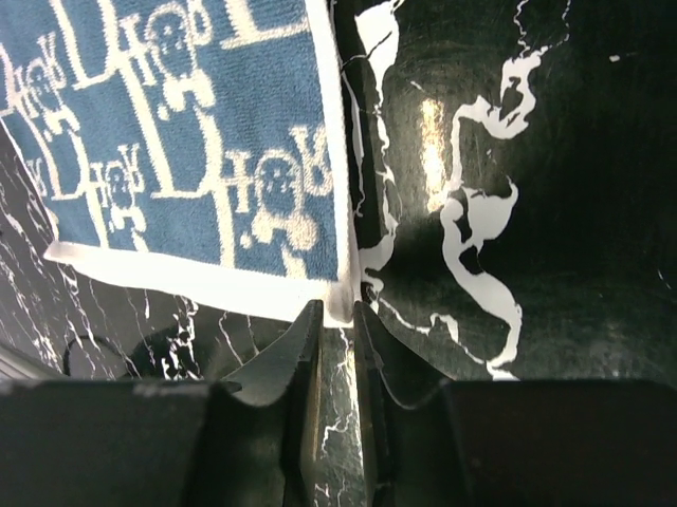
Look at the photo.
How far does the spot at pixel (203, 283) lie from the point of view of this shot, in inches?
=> 8 in
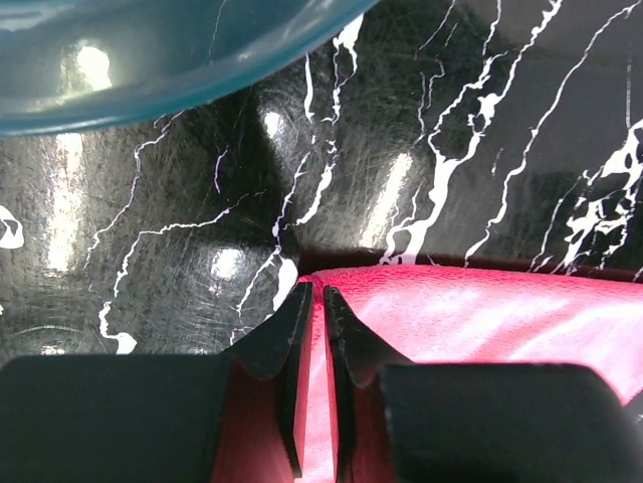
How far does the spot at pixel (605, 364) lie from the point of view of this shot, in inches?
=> 11 in
